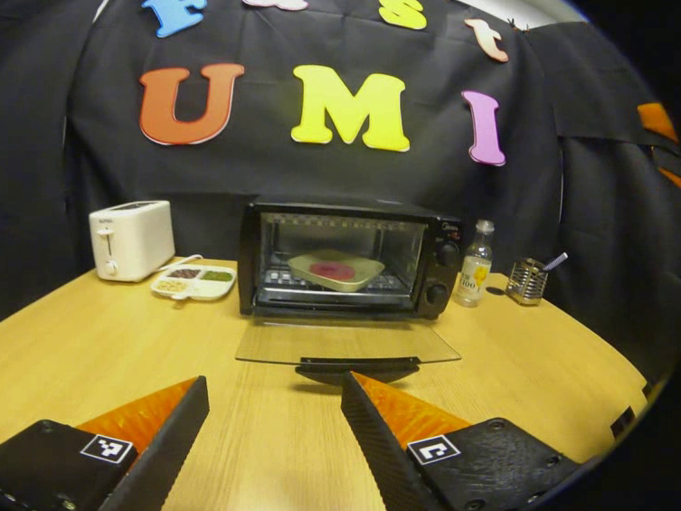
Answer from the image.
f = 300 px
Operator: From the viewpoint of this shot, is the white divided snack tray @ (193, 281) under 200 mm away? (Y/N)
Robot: N.
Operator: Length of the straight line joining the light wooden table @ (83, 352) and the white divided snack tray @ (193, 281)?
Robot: ~272 mm.
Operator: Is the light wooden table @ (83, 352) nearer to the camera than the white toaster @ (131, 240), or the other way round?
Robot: The light wooden table.
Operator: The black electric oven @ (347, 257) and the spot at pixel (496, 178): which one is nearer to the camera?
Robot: The black electric oven @ (347, 257).
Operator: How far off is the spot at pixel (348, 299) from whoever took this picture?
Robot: ~451 mm.
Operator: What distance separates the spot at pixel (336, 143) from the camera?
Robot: ~735 mm.
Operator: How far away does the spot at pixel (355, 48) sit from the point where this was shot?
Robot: ~668 mm.
